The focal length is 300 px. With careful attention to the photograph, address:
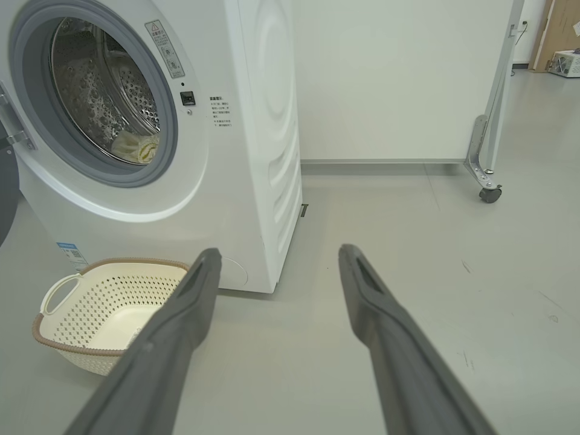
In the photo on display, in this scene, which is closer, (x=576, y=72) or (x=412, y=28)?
(x=412, y=28)

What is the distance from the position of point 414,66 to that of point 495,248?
1.954ft

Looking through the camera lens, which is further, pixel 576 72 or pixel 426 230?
pixel 576 72

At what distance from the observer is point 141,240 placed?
677 millimetres

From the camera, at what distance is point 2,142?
54.1 cm

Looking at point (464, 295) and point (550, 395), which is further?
point (464, 295)

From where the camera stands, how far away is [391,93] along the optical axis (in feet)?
3.29

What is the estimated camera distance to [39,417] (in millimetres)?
527

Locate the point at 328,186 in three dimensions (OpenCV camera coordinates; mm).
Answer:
(146, -114, 1152)

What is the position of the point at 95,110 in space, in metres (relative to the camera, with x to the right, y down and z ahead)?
(-0.471, -0.258, 0.707)

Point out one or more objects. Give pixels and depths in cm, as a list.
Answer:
- basket [100, 307]: 68.2 cm
- white washing machine [258, 121]: 52.7 cm

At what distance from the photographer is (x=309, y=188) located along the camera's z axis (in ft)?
3.79

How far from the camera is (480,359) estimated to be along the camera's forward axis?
56.2cm

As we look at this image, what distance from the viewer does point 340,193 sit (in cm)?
110.5

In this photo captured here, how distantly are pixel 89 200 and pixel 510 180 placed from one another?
4.308 feet

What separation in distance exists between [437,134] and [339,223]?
485 millimetres

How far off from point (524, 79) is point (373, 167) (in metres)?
1.99

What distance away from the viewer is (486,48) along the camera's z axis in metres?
0.90
